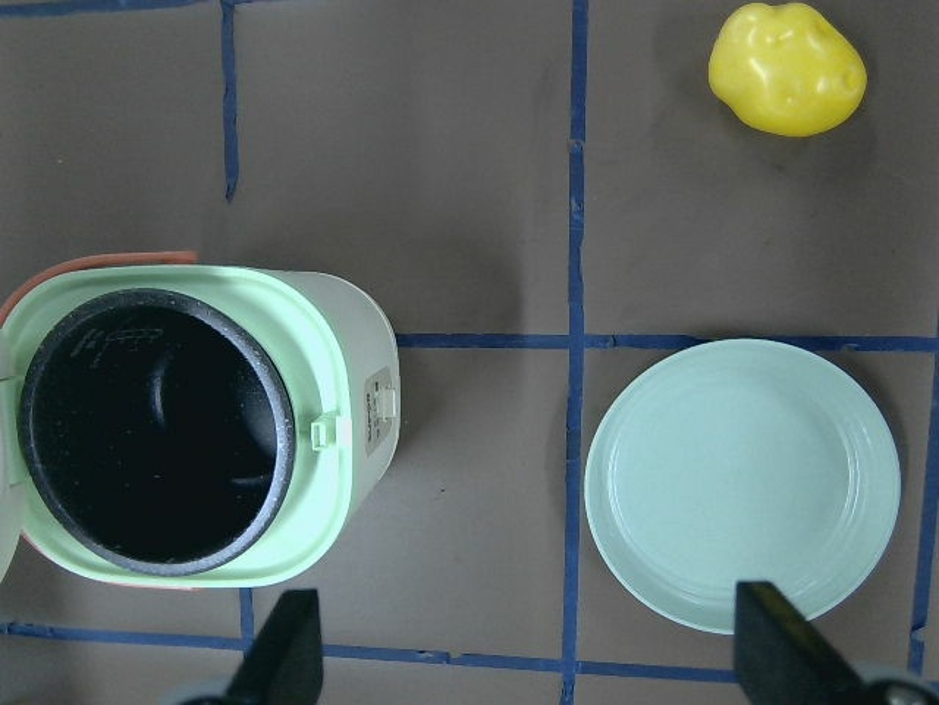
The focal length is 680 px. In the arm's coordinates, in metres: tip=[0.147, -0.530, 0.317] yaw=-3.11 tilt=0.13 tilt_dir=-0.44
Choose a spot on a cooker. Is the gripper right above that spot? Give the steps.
Cooker: pixel (192, 428)
Where the gripper would land: (545, 409)
Error right in the picture ~ -0.224 m
Error up in the picture ~ 0.001 m
Picture right, in the arm's axes = (cos(yaw), sin(yaw)) = (cos(-3.11), sin(-3.11)) = (-1.000, -0.032)
Picture up, in the arm's axes = (-sin(yaw), cos(yaw)) = (0.032, -1.000)
Move = error right * picture right + error up * picture up = -0.224 * (-1.000, -0.032) + 0.001 * (0.032, -1.000) = (0.224, 0.006) m
Target = tip + move = (0.147, -0.530) + (0.224, 0.006) = (0.371, -0.524) m
Distance to move = sqrt(0.224**2 + 0.006**2) = 0.224 m
Lined up (within 0.02 m)? 0.224 >= 0.02, so no
